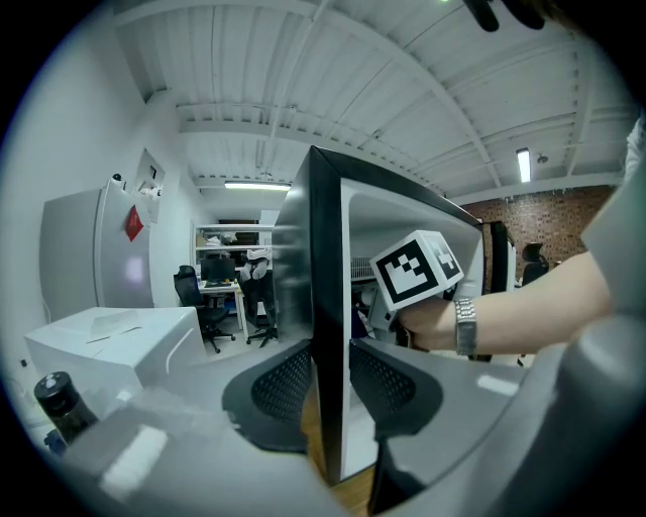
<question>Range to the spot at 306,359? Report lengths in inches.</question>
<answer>3.6in.</answer>
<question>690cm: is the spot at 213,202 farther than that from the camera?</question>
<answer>No.</answer>
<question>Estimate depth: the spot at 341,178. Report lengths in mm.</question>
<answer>98mm.</answer>
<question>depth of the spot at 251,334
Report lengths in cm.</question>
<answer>201.4cm.</answer>
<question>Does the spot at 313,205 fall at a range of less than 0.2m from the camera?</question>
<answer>Yes.</answer>
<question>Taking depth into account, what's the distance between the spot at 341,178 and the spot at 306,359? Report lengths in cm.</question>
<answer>12.7cm.</answer>
